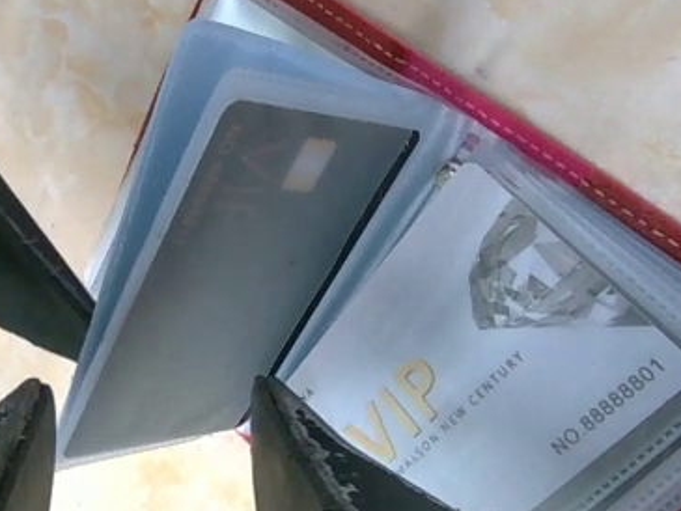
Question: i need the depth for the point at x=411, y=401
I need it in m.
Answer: The estimated depth of the point at x=411, y=401 from the camera is 0.169 metres.

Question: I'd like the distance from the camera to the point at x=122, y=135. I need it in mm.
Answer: The point at x=122, y=135 appears at a camera distance of 228 millimetres.

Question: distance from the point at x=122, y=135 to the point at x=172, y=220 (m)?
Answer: The point at x=122, y=135 and the point at x=172, y=220 are 0.098 metres apart.

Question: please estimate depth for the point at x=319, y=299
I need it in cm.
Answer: The depth of the point at x=319, y=299 is 18.5 centimetres.

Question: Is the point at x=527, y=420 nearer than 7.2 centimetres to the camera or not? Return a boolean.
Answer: False

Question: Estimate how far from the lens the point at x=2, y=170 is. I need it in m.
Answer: The camera is separated from the point at x=2, y=170 by 0.261 metres.

